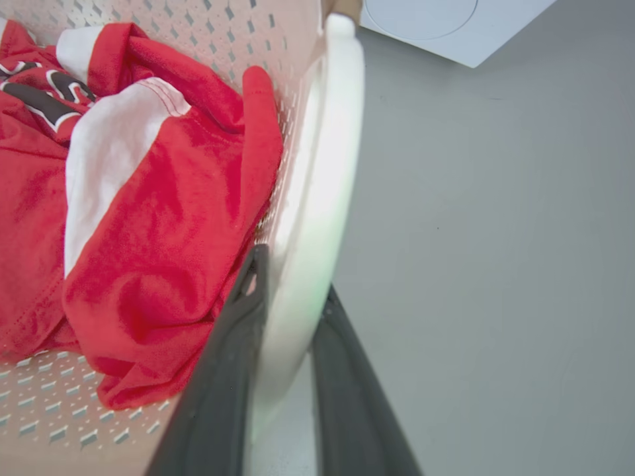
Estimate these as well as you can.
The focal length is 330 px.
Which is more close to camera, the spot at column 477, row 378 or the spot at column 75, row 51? The spot at column 75, row 51
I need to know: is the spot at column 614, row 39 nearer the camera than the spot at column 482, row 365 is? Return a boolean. False
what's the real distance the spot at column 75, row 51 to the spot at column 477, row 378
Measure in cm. About 40.8 cm
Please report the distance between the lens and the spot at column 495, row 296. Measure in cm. About 31.7 cm
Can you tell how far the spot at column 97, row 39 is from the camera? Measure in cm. About 19.6 cm
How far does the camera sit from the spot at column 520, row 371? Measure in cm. About 31.5 cm
